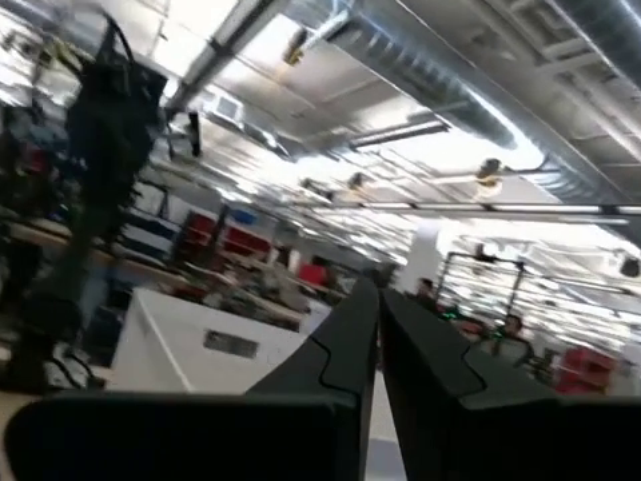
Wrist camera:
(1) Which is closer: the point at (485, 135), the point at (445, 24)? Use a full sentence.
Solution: Looking at the point at (485, 135) and the point at (445, 24), what sits nearer the lens is the point at (445, 24).
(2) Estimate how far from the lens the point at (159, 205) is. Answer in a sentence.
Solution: The distance between the camera and the point at (159, 205) comes out to 3.73 m.
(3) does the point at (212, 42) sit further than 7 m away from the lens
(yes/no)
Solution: no
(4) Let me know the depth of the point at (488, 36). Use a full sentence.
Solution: The distance between the lens and the point at (488, 36) is 3.00 m.
